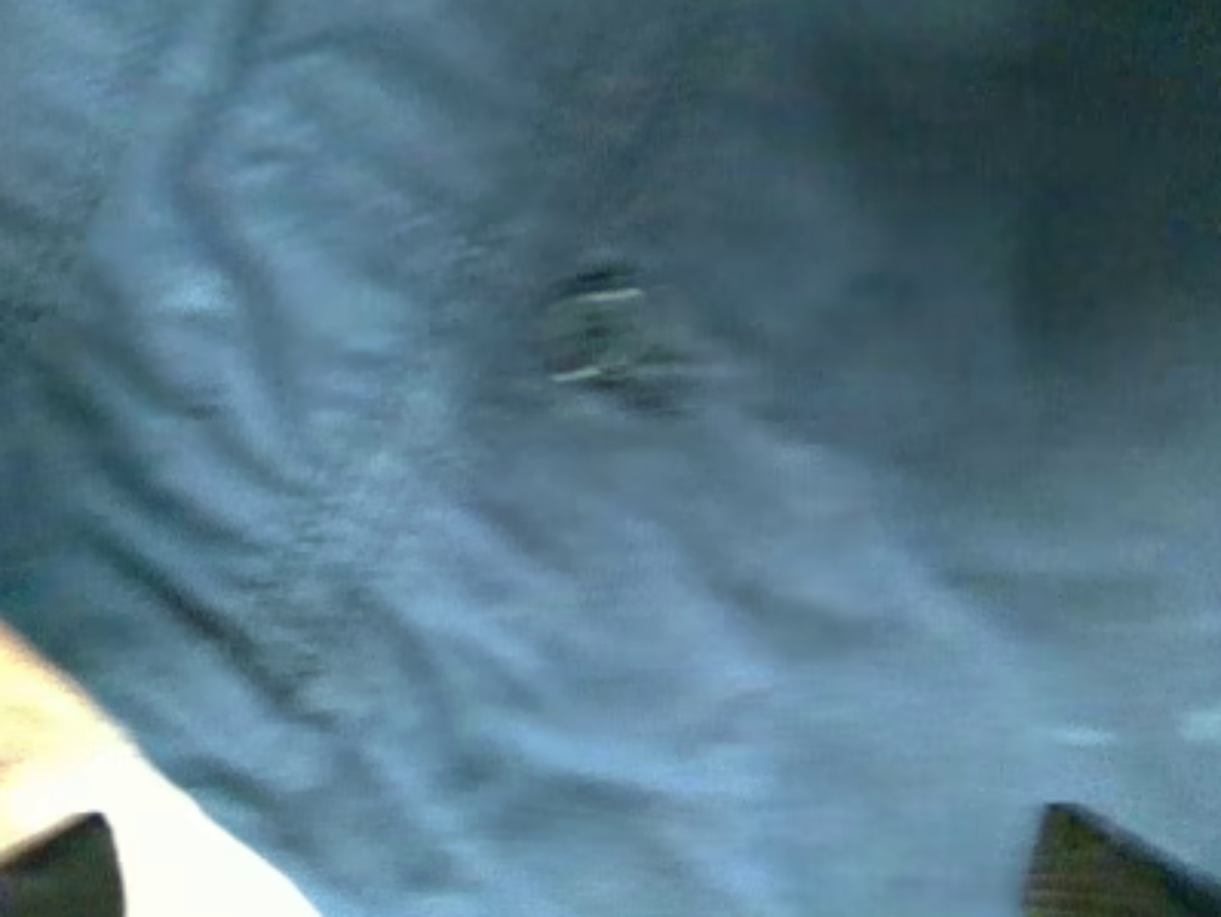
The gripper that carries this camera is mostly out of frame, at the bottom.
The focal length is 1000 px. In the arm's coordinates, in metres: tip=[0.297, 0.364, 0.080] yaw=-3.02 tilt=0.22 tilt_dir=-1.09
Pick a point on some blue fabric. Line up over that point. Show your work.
Blue fabric: pixel (642, 679)
Spot straight below the gripper: (608, 605)
Offset right in the image ≈ 0.007 m
Offset up in the image ≈ -0.015 m
Image right, in the arm's axes = (cos(yaw), sin(yaw)) = (cos(-3.02), sin(-3.02)) = (-0.993, -0.121)
Image up, in the arm's axes = (-sin(yaw), cos(yaw)) = (0.121, -0.993)
Move = offset right * image right + offset up * image up = 0.007 * (-0.993, -0.121) + (-0.015) * (0.121, -0.993) = (-0.009, 0.014) m
Goal = tip + move = (0.297, 0.364) + (-0.009, 0.014) = (0.288, 0.378) m
Distance to move = sqrt((-0.009)^2 + 0.014^2) = 0.017 m
Lined up before the move (within 0.02 m)? 0.017 < 0.02, so yes
